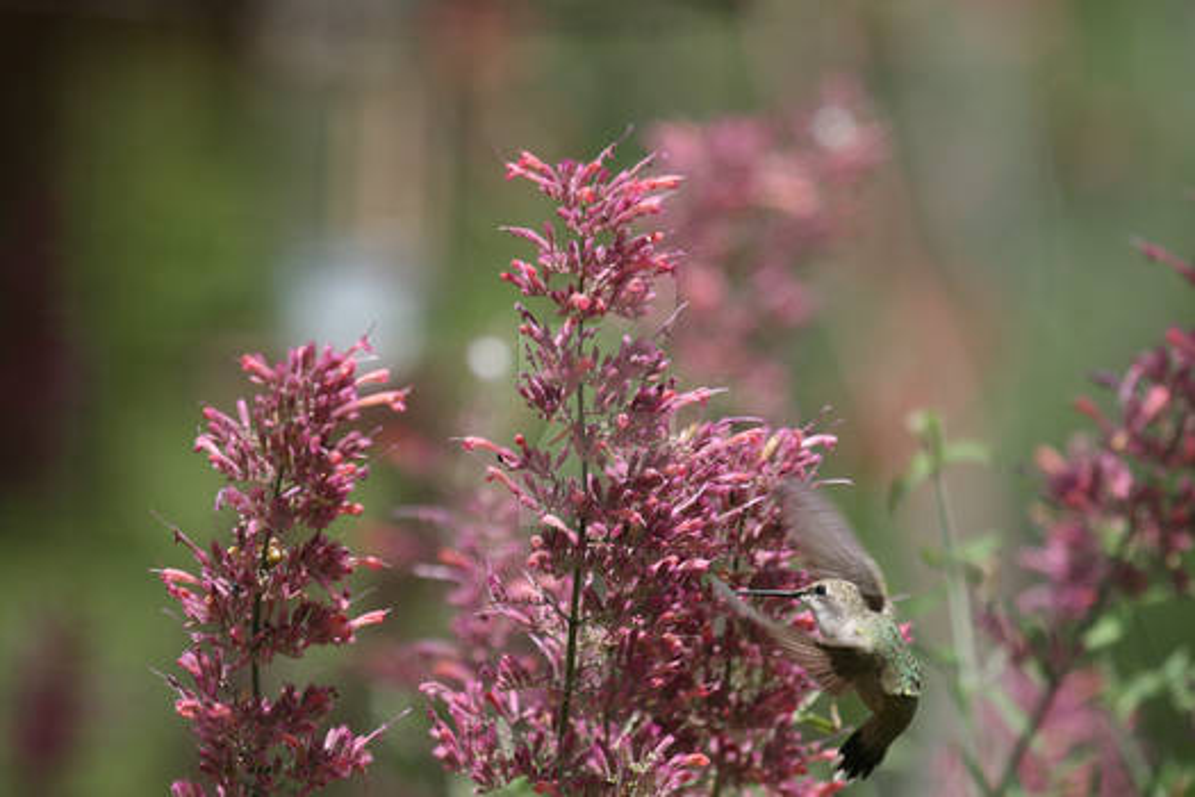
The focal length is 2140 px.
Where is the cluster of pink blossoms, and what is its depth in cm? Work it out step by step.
Pixel: (761, 233)
Edge pixels: (720, 383), (827, 87)
Apparent size = √((827 - 720)² + (383 - 87)²) = 315 px
Physical size ≈ 12.8 cm
Distance = focal length · physical size / apparent size = 2140 · 12.8 / 315 = 87.0 cm
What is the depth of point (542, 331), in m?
0.478
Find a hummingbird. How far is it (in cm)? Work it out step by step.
Pixel: (843, 627)
Edge pixels: (790, 481), (886, 750)
Apparent size = √((886 - 790)² + (750 - 481)²) = 286 px
Physical size ≈ 7.2 cm
Distance = focal length · physical size / apparent size = 2140 · 7.2 / 286 = 53.9 cm
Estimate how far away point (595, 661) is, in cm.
47.7
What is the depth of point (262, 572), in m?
0.472
